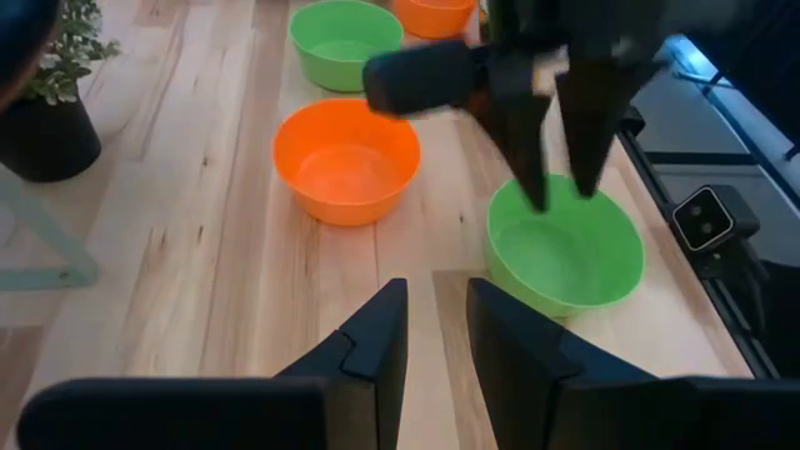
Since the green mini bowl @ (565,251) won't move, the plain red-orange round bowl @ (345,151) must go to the right in the image to meet it.
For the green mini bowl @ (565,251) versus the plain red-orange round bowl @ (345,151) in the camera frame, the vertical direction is down.
